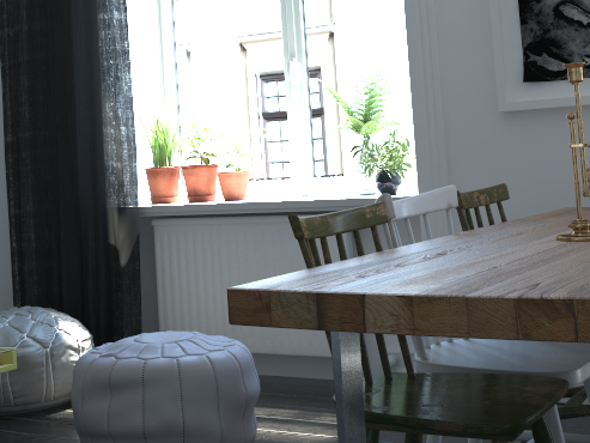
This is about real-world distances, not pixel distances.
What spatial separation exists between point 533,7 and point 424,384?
82.7 inches

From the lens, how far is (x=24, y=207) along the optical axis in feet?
16.5

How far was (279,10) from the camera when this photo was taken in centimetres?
505

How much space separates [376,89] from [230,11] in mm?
888

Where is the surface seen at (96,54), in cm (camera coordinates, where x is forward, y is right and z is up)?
(485, -93, 78)

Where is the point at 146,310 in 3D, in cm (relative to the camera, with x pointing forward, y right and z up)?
(510, -71, -42)

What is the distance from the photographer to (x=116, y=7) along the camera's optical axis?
4.75 m

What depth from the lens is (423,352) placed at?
2.62 meters

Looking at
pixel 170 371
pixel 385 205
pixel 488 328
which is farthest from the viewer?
pixel 170 371

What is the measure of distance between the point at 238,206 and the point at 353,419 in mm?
2778

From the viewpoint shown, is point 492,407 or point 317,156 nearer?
point 492,407

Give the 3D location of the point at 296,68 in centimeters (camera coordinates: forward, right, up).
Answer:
(501, 1, 73)

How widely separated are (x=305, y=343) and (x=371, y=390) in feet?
7.54

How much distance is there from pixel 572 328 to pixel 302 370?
10.5ft

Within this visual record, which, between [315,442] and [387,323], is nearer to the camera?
[387,323]

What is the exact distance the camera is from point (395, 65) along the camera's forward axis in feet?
15.7

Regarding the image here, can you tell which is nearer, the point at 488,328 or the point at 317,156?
the point at 488,328

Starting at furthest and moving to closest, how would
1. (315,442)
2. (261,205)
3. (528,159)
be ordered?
1. (261,205)
2. (528,159)
3. (315,442)

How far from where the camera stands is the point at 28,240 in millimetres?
5057

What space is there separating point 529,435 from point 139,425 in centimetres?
113

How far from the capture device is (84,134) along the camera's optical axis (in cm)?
487

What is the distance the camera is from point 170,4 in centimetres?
535

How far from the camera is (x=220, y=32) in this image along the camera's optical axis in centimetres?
522
